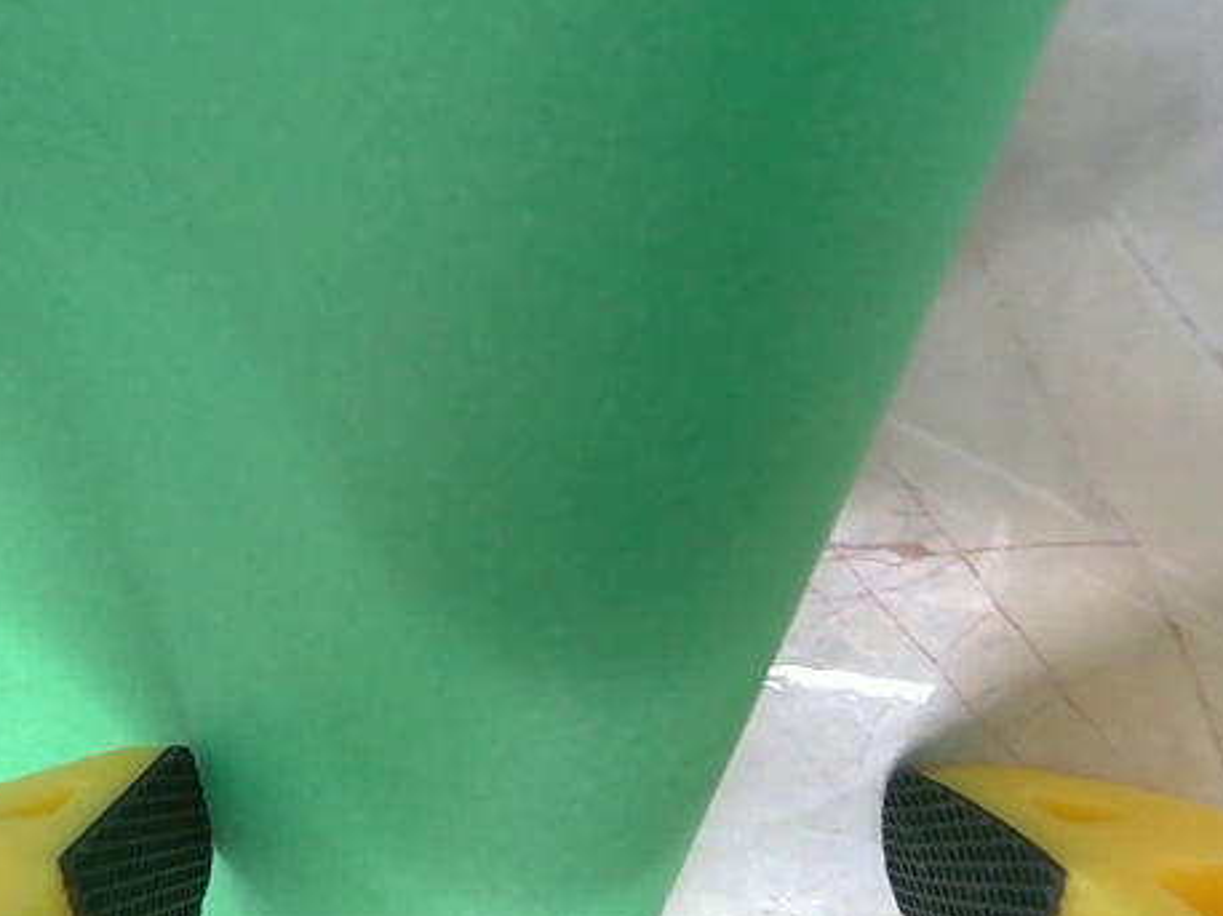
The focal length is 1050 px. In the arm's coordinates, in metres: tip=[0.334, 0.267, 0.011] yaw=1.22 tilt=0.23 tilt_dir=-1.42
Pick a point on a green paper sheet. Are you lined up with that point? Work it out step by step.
Green paper sheet: at (332, 239)
Going straight down, the gripper lands at: (559, 797)
Gap right in the picture ~ -0.014 m
Gap up in the picture ~ 0.053 m
Picture right, in the arm's axes = (cos(yaw), sin(yaw)) = (cos(1.22), sin(1.22)) = (0.344, 0.939)
Picture up, in the arm's axes = (-sin(yaw), cos(yaw)) = (-0.939, 0.344)
Move = gap right * picture right + gap up * picture up = -0.014 * (0.344, 0.939) + 0.053 * (-0.939, 0.344) = (-0.055, 0.005) m
New position = tip + move = (0.334, 0.267) + (-0.055, 0.005) = (0.279, 0.272) m
Distance to move = sqrt((-0.055)**2 + 0.005**2) = 0.055 m
Lined up (within 0.02 m)? 0.055 >= 0.02, so no
